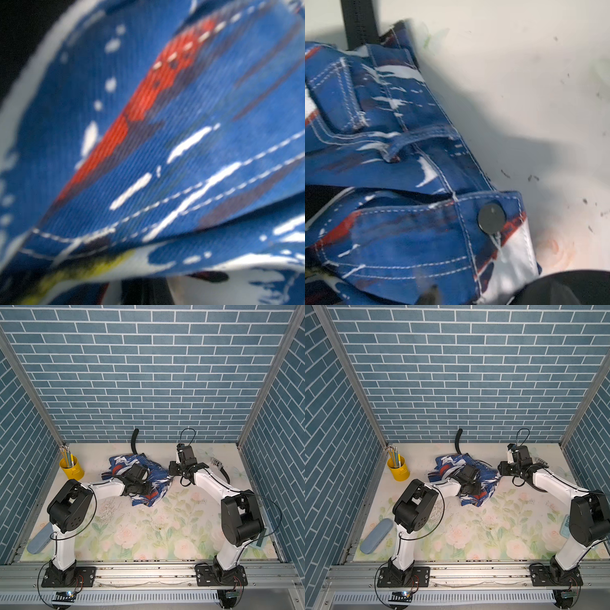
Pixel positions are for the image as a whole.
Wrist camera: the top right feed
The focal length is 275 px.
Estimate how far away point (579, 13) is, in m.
0.279
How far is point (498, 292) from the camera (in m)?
0.158
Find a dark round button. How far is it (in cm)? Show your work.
Pixel: (492, 216)
Opposite edges: (481, 229), (502, 208)
Size in pixels = sqrt((502 - 481)^2 + (229 - 208)^2) = 30 px
Real size ≈ 1.6 cm
Distance from the camera = focal length * real size / size in pixels = 275 * 1.6 / 30 = 14.7 cm
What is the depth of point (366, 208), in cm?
15.0
